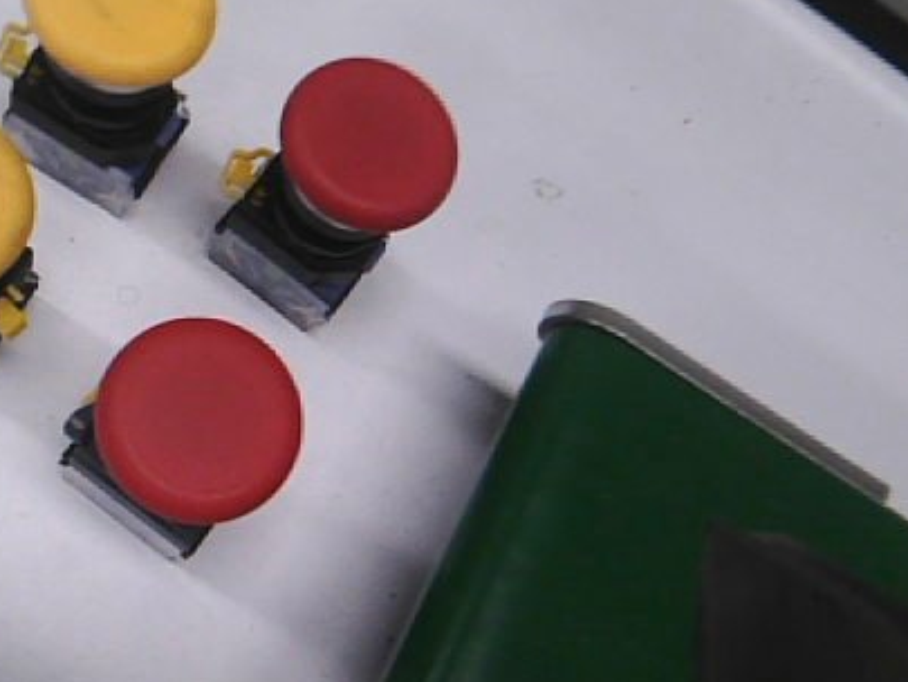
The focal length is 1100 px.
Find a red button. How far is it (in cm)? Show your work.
Pixel: (198, 407)
Opposite edges: (126, 347), (271, 493)
Span in the image = sqrt((271 - 126)^2 + (493 - 347)^2) = 206 px
Real span ≈ 3.7 cm
Depth = focal length * real span / span in the image = 1100 * 3.7 / 206 = 19.8 cm
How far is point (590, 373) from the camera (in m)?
0.229
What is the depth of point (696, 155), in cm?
33.5
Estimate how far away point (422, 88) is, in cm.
22.9
